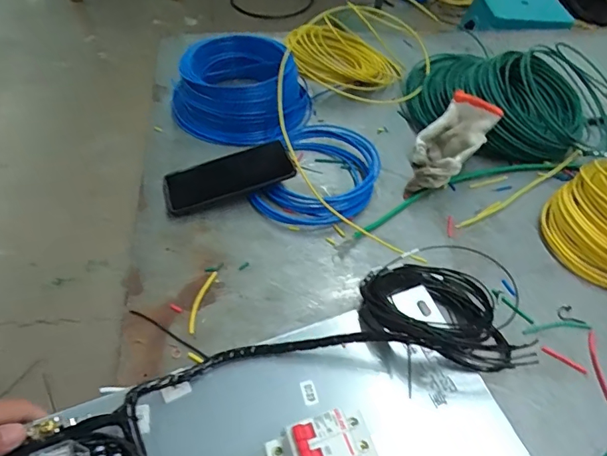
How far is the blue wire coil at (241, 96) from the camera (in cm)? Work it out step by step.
Endpoints: (171, 100), (310, 100)
Physical size ≈ 20.9 cm
Size in pixels = 310 - 171 = 139 px
Focal length ≈ 460 px
Depth = focal length × physical size / size in pixels = 460 × 20.9 / 139 = 69.2 cm
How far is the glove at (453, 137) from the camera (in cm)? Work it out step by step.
Endpoints: (486, 101), (403, 196)
Physical size ≈ 17.6 cm
Size in pixels = √((486 - 403)² + (196 - 101)²) = 126 px
Depth = focal length × physical size / size in pixels = 460 × 17.6 / 126 = 64.3 cm
